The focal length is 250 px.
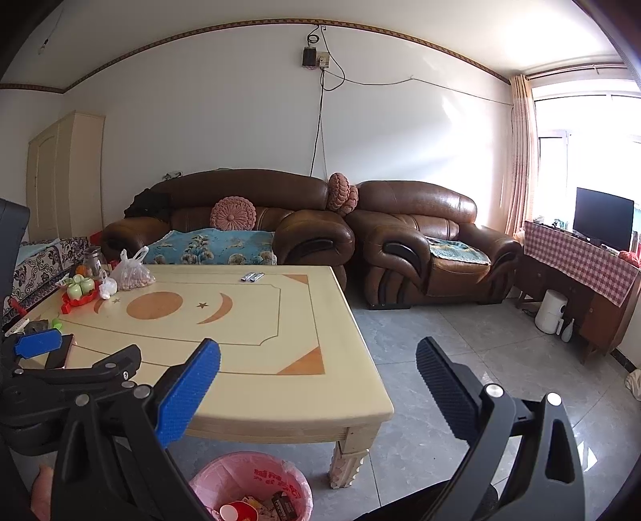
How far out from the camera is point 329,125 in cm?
200.1

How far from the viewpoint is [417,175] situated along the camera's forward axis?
2.216 m

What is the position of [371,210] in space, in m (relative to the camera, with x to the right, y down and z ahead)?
(0.461, -0.516, 2.033)

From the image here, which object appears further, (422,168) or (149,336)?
(422,168)

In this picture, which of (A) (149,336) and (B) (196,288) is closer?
(A) (149,336)

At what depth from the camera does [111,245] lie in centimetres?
134.7

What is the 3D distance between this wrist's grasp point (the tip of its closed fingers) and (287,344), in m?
0.467

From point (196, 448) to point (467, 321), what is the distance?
1808 mm

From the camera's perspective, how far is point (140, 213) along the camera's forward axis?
1594mm

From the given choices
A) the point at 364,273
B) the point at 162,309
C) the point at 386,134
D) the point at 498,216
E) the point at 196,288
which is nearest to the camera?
the point at 162,309

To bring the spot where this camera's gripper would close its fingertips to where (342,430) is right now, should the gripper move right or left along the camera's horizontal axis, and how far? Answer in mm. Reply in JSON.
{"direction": "right", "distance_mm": 48}

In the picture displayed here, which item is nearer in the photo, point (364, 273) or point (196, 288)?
point (196, 288)

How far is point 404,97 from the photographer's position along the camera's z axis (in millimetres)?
1922

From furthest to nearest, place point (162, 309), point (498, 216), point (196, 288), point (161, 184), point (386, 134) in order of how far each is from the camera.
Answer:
point (498, 216), point (386, 134), point (161, 184), point (196, 288), point (162, 309)

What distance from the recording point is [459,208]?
2094mm

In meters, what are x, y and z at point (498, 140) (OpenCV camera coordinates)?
(2.203, -1.591, 2.082)

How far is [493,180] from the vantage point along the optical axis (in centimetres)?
225.9

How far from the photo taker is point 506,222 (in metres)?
2.394

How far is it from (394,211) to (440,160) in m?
0.896

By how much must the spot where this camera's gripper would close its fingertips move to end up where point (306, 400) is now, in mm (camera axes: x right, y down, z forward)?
(-21, 203, 284)

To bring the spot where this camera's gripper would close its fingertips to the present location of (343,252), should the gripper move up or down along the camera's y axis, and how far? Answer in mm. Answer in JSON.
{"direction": "up", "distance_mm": 148}

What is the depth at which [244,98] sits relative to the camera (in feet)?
5.993

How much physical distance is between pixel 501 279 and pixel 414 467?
1.769 m

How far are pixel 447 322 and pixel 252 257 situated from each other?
1.373 meters

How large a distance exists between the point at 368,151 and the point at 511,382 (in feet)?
7.162

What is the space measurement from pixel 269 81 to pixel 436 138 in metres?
1.767

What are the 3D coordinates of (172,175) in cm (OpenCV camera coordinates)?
(-136.6, -89.7, 190.9)
